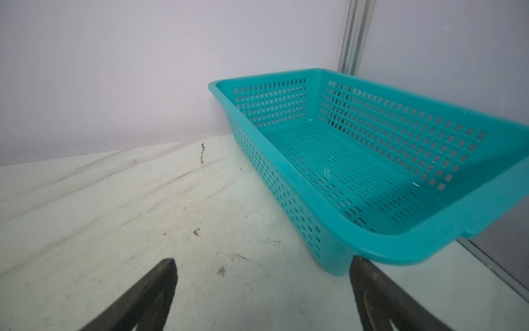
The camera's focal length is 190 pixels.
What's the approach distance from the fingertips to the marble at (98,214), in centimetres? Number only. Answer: 12.5
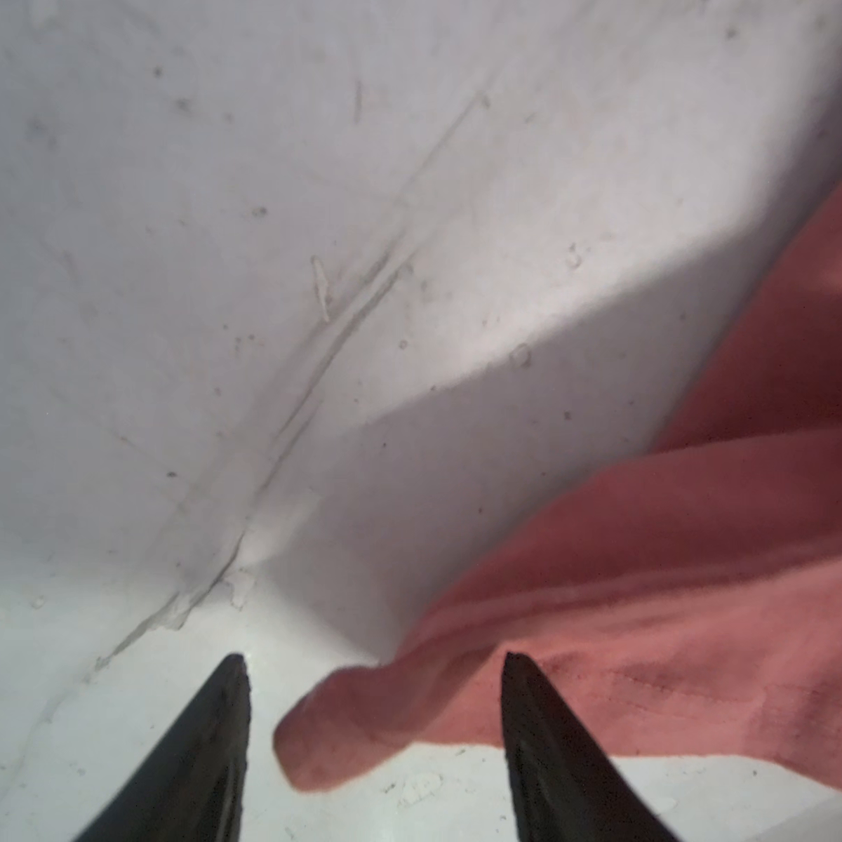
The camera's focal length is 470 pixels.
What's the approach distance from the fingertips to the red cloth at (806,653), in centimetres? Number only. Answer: 1.9
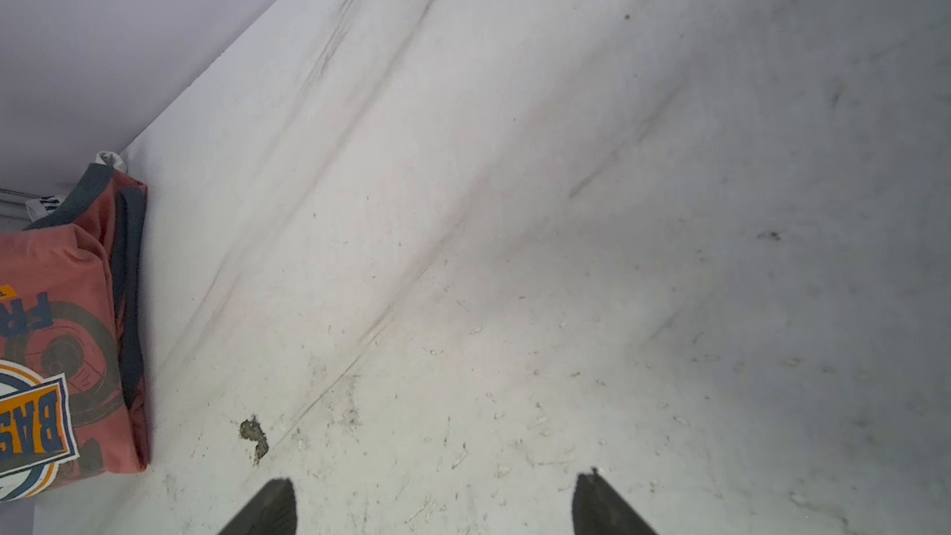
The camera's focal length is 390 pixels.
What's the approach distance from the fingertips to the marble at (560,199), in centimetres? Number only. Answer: 8.2
